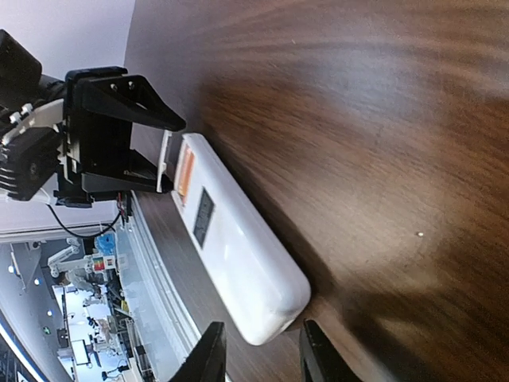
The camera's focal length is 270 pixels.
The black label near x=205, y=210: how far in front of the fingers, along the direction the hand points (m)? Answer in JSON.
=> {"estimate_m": 0.068}
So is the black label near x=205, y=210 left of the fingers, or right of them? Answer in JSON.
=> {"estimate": "left"}
